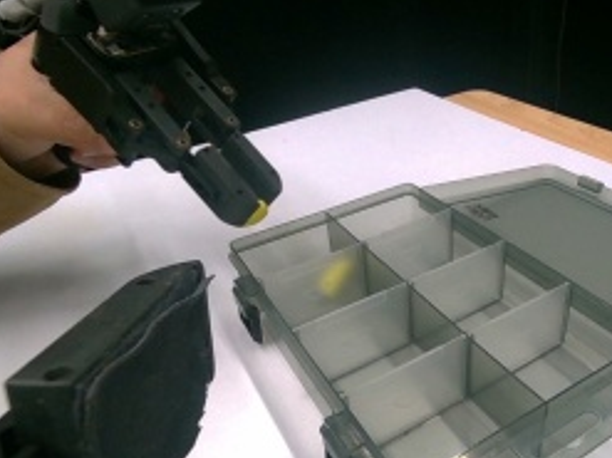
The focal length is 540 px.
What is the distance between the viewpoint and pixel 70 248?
0.45 metres

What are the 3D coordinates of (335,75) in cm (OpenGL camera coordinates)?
(6.2, 29.9, -106.8)

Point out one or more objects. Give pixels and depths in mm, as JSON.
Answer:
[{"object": "box", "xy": [462, 362], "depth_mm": 231}]

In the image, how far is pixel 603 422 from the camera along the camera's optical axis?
186 millimetres

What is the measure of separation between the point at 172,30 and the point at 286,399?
0.656ft

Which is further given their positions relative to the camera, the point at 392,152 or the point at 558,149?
the point at 392,152

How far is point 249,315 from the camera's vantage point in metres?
0.30

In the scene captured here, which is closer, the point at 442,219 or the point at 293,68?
the point at 442,219

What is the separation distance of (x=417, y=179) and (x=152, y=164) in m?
0.27

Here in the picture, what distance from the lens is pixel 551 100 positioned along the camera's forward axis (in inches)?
57.07

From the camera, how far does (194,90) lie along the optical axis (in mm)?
300

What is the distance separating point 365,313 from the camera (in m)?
0.27

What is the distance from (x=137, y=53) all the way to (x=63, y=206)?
27.6 centimetres

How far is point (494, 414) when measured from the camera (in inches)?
8.96

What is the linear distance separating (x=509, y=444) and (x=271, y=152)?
422 millimetres

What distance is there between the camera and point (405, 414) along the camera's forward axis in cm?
23.2

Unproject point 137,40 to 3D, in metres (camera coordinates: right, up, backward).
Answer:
(-0.080, 0.091, -0.281)

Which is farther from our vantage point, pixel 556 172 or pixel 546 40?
pixel 546 40
